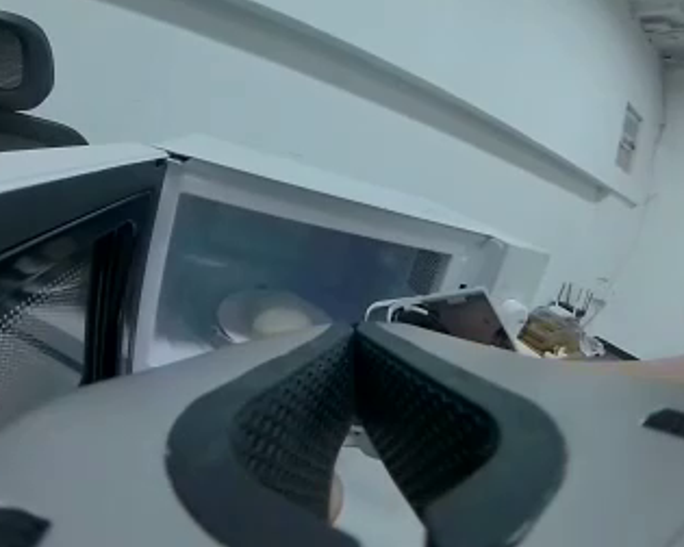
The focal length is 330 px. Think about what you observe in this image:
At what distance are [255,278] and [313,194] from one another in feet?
1.06

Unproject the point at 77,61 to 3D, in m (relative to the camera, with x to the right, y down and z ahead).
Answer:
(-1.006, -0.699, 0.844)

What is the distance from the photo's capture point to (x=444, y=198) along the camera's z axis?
1685 mm

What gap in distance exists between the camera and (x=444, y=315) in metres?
0.29

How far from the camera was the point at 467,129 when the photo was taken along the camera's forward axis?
1562mm

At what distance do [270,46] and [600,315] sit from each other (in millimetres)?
3612

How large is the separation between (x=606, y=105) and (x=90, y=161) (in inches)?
111.07

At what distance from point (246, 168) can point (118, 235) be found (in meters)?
0.12

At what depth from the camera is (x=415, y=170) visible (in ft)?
5.09

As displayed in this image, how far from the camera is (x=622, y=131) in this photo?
1.94 metres

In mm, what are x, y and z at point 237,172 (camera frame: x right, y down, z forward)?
(-84, -77, 246)

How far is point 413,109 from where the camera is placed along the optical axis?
4.615ft

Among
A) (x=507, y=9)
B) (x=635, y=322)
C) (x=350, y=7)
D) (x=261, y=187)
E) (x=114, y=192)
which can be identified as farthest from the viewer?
(x=635, y=322)

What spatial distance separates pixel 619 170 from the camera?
6.849 feet

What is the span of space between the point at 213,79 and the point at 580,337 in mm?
2997

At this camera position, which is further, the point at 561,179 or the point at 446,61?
the point at 561,179

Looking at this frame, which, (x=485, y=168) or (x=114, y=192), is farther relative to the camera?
(x=485, y=168)

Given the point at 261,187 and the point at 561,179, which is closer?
the point at 261,187

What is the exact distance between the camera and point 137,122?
1034 millimetres

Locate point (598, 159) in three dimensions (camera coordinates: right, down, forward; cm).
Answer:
(186.4, -70.0, 190.9)

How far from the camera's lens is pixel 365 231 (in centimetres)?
30.8

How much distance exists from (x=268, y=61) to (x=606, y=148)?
2436 mm

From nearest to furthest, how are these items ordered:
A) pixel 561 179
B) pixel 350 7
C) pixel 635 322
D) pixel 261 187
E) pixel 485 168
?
pixel 261 187 < pixel 350 7 < pixel 485 168 < pixel 561 179 < pixel 635 322
